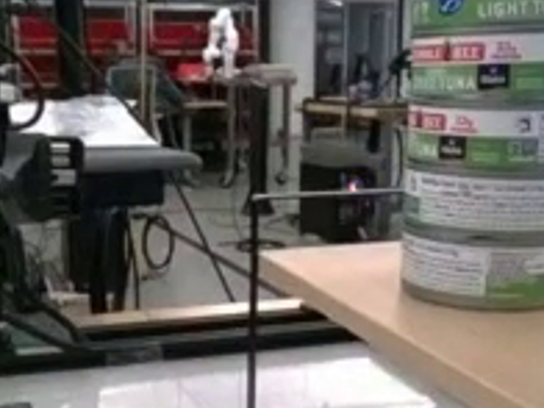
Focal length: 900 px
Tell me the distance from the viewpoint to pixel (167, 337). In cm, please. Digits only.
83.6

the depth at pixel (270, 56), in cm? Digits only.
532.7

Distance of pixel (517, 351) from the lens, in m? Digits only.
0.363

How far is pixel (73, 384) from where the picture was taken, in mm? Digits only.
736

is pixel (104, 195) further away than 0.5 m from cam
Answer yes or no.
yes

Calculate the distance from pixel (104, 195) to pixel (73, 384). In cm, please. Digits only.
44.5

